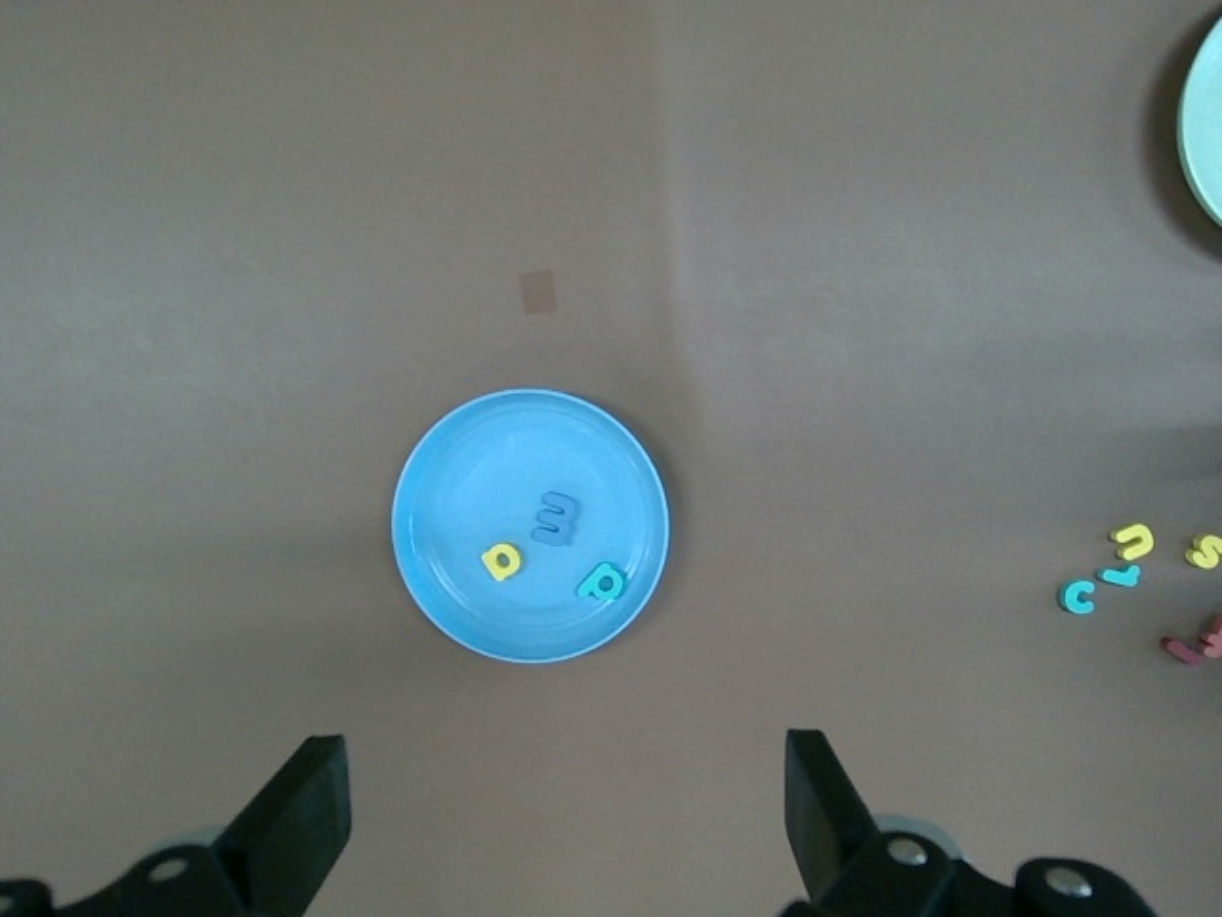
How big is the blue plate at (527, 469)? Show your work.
True span ≈ 19.8 cm
Edge pixels: (392, 526), (669, 526)
Span in the image = 669 - 392 = 277 px
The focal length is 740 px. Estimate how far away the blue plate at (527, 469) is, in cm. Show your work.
Depth = focal length · true span / span in the image = 740 · 19.8 / 277 = 52.9 cm
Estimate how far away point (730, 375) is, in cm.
53.8
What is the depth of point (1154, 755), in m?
0.557
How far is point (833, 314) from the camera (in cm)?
53.2
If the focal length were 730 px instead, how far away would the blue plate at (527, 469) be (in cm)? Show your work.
Depth = focal length · true span / span in the image = 730 · 19.8 / 277 = 52.2 cm
